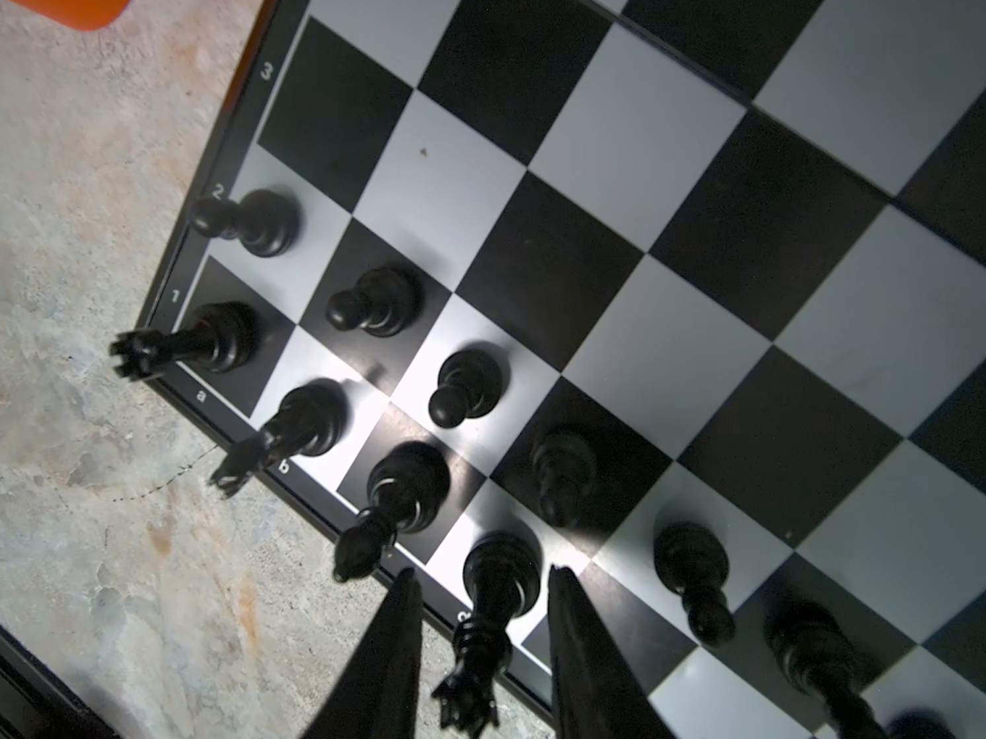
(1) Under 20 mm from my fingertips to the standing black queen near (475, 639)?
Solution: Yes.
